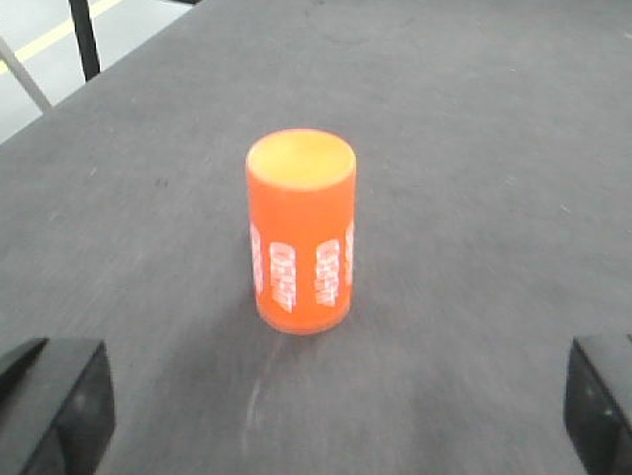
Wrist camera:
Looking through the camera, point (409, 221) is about 345 mm away.
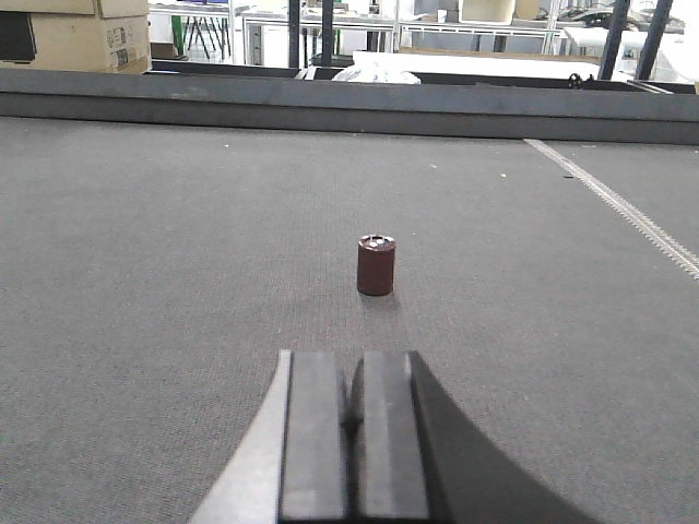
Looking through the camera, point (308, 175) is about 690 mm away.
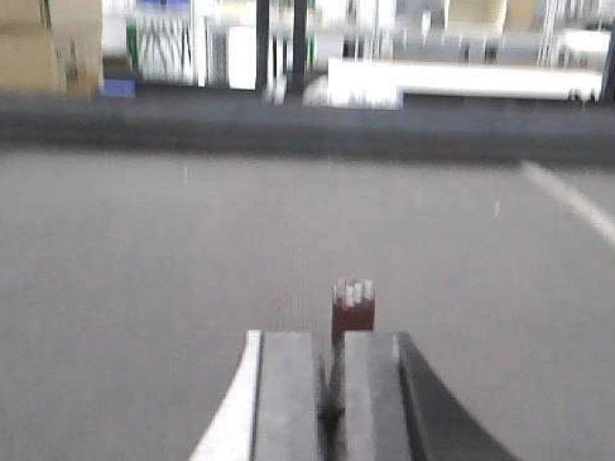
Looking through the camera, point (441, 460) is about 80 mm away.
